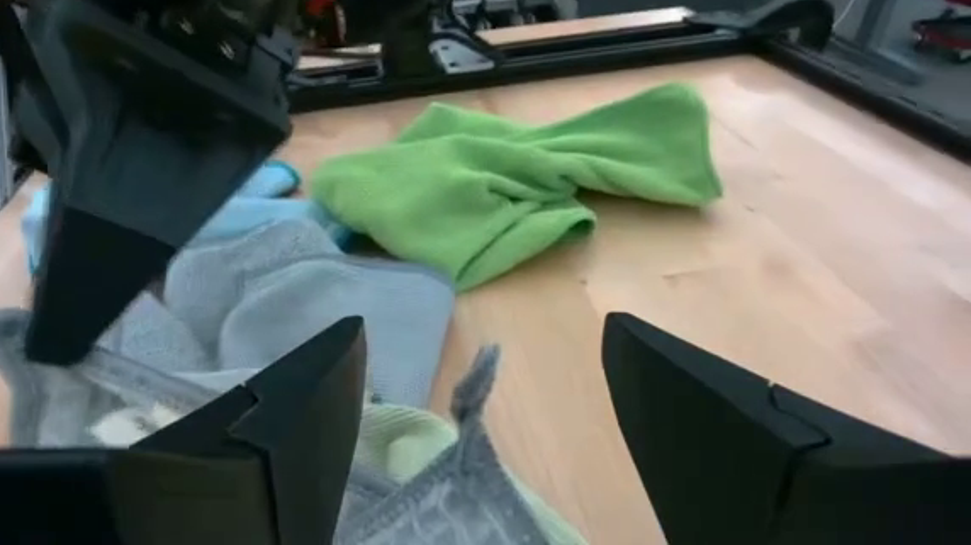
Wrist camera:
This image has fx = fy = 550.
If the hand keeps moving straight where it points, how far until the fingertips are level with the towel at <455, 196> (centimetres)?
The towel at <455, 196> is 24.1 centimetres ahead.
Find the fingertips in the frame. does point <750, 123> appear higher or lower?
Point <750, 123> is higher in the frame.
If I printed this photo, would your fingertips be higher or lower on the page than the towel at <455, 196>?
In the photo, the fingertips appear lower than the towel at <455, 196>.
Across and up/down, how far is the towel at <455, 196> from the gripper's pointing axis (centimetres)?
Go 0.5 centimetres right and 3.9 centimetres down.
